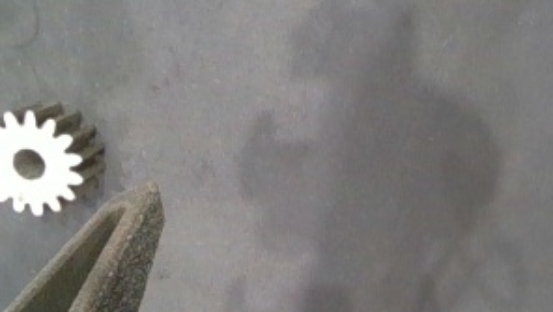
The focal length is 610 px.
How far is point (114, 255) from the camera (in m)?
0.10
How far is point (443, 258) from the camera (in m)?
0.33
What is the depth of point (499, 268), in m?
0.33
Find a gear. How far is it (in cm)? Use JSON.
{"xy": [40, 161], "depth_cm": 29.6}
